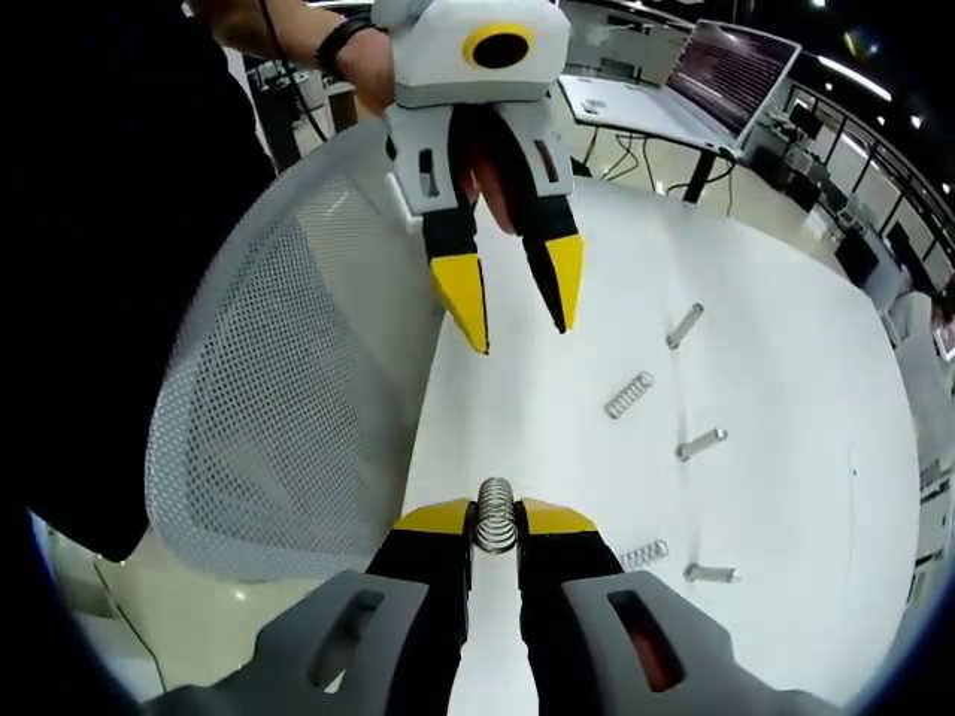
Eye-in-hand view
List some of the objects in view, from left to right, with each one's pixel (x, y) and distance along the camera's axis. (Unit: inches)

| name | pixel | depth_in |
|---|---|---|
| metal bolt | [687, 449] | 8.6 |
| metal bolt | [694, 572] | 6.7 |
| metal bolt | [696, 311] | 9.1 |

